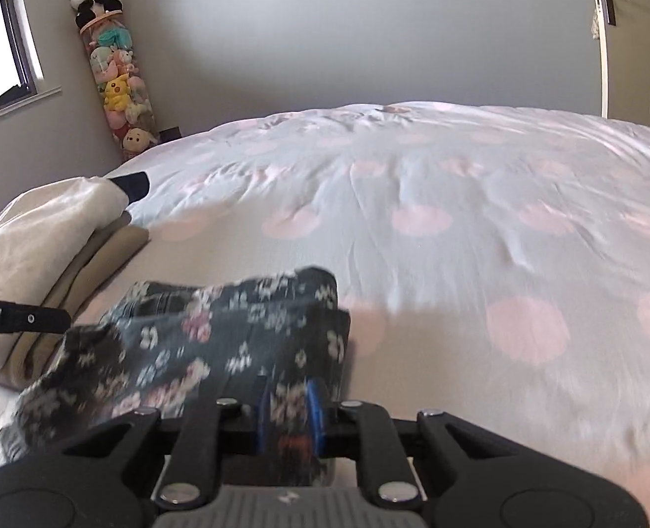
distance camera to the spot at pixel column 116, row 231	44.2cm
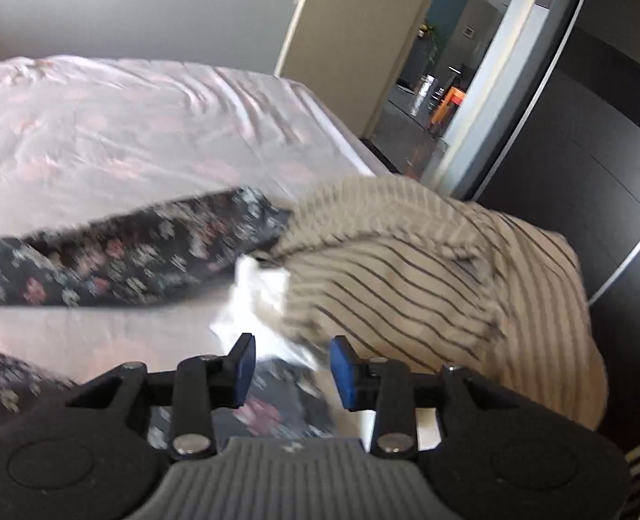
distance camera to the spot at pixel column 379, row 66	183.7cm
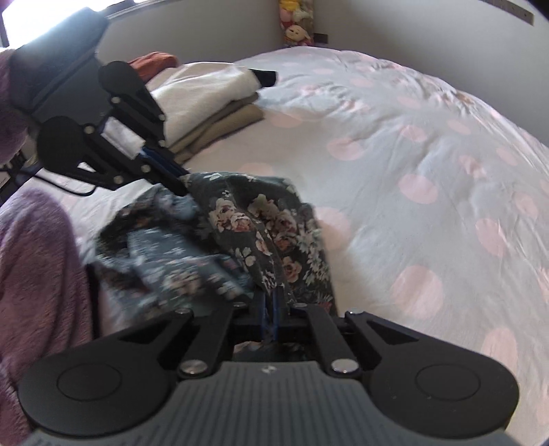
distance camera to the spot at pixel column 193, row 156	45.7cm
